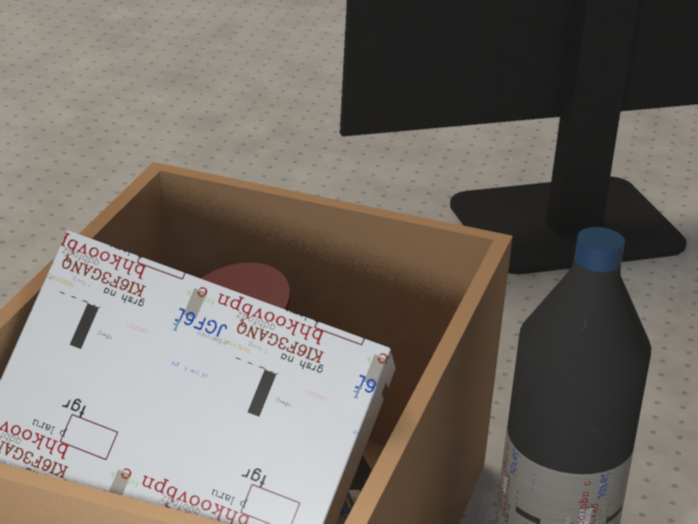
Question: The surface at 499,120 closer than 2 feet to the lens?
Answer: No

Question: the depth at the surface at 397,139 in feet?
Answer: 5.9 feet

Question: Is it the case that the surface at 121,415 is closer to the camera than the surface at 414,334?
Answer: Yes

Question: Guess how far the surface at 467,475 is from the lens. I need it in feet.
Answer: 3.9 feet

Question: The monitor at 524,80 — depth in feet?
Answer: 4.9 feet

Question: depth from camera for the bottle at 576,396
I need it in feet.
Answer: 3.2 feet

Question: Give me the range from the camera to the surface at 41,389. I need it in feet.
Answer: 3.0 feet

